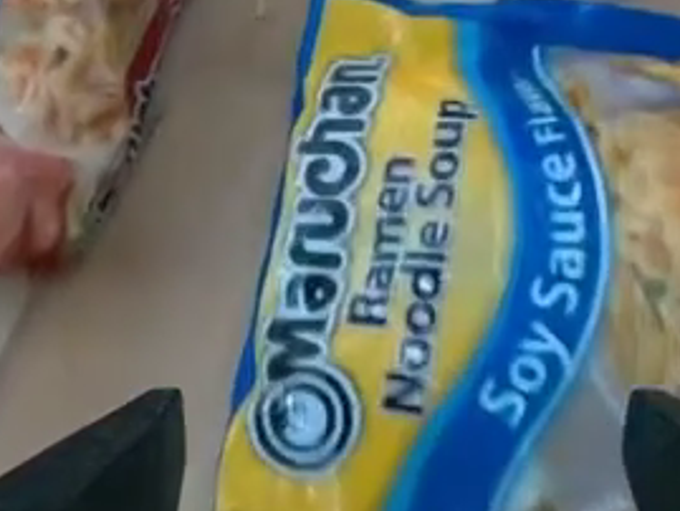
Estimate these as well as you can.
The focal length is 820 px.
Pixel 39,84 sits 175 mm from the camera.
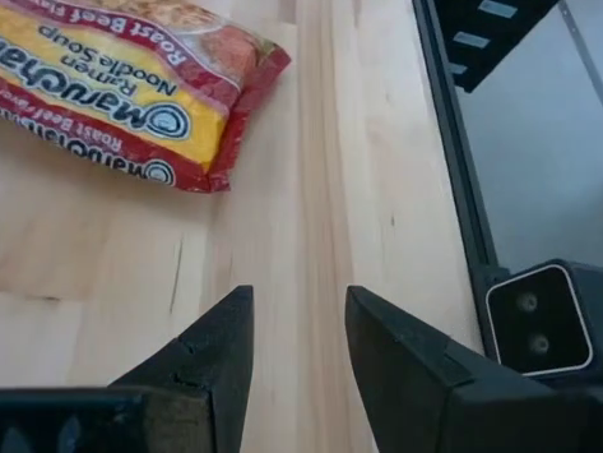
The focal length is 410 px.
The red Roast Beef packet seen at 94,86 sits 179 mm from the camera.
